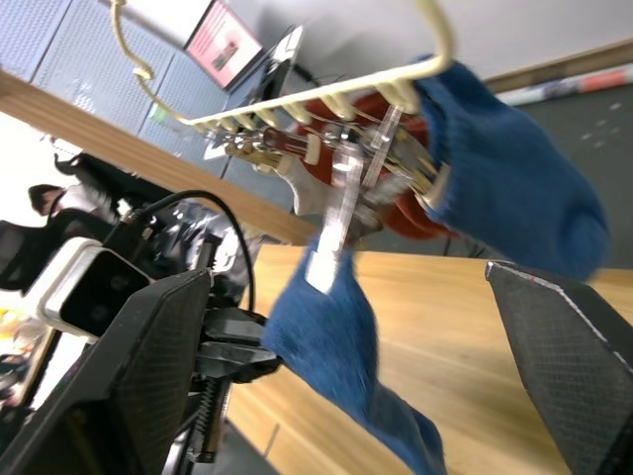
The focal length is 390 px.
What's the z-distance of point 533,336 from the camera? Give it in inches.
3 inches.
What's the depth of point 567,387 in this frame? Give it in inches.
3 inches.
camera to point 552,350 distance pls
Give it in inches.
3 inches.
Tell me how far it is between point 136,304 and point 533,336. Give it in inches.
3 inches.
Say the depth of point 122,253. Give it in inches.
8 inches.
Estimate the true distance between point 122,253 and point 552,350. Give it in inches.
8 inches.
